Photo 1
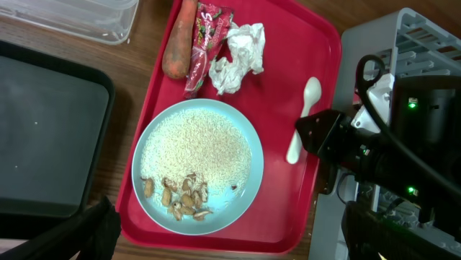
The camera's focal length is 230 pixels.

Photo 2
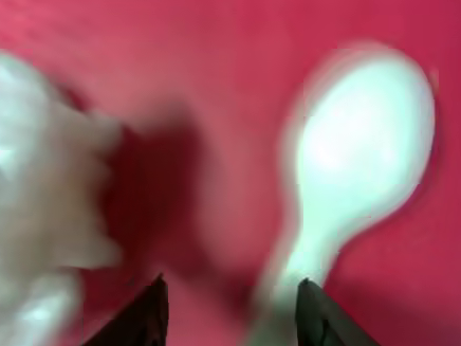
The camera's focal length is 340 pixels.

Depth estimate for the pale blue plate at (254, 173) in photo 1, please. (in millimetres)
360 millimeters
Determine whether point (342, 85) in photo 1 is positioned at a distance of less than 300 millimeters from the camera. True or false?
false
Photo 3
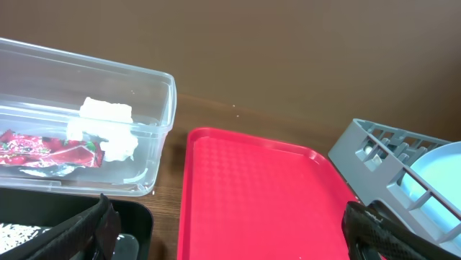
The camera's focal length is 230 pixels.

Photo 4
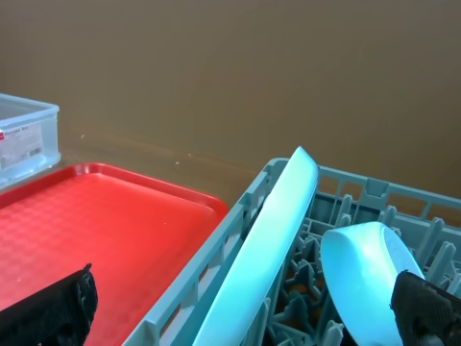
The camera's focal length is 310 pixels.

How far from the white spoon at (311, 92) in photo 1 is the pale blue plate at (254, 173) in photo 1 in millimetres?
178 millimeters
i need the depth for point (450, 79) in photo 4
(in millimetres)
468 millimeters
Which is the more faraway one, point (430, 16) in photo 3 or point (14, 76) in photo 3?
point (430, 16) in photo 3
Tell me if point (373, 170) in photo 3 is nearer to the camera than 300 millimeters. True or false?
false
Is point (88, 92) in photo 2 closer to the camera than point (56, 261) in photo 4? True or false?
true
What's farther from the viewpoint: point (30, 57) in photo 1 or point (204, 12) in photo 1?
point (204, 12) in photo 1
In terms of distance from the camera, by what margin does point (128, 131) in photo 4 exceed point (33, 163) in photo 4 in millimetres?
201 millimeters
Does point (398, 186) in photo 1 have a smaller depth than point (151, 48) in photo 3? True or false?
true
